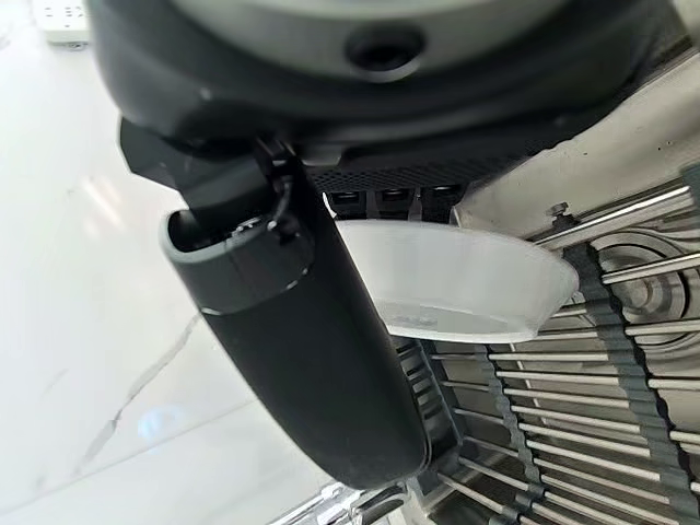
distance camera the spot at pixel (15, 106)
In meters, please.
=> 0.400 meters
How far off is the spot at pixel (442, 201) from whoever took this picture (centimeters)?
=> 11.6 centimeters
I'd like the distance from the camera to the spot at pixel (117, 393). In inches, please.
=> 14.7 inches
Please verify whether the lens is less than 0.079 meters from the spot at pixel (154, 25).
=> yes
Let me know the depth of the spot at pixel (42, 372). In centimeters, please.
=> 35.4 centimeters
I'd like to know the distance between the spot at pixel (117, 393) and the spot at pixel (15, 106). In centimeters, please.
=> 37.7 centimeters
